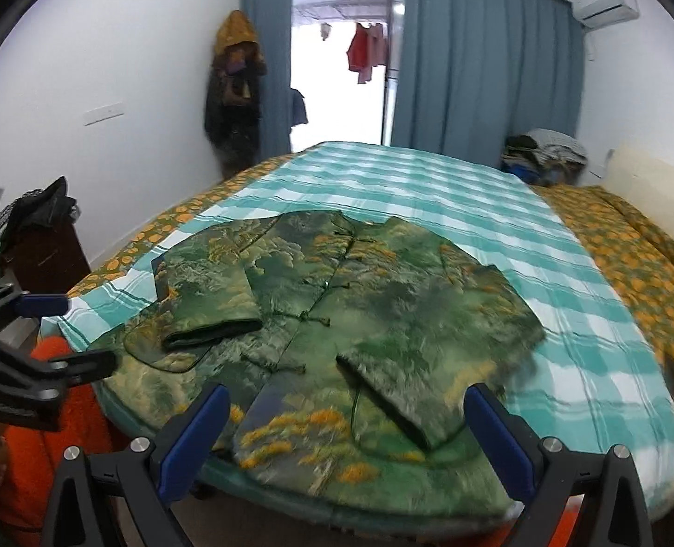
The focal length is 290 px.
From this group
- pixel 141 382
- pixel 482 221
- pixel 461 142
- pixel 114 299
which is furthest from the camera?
pixel 461 142

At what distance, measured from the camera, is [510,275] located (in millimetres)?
575

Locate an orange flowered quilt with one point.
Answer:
[648, 266]

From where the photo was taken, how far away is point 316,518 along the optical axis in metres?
0.20

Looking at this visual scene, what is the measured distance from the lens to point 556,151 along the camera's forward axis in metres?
1.71

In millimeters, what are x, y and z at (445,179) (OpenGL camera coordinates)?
(492, 437, -1201)

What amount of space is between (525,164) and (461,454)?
256.7 cm

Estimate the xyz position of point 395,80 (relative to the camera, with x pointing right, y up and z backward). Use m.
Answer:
(0.542, 1.880, -2.285)

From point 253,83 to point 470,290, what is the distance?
2.50 meters

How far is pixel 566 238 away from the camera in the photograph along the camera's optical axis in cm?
80.9

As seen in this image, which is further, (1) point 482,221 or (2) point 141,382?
(1) point 482,221

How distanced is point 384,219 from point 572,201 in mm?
1170

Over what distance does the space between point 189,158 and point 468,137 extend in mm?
2441

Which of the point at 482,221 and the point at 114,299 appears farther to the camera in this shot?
the point at 482,221

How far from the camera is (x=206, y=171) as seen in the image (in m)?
2.41

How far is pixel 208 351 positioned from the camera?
32.4cm

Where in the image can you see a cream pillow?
[666, 196]

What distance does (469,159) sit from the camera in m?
2.23

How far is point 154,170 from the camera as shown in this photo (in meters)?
1.86
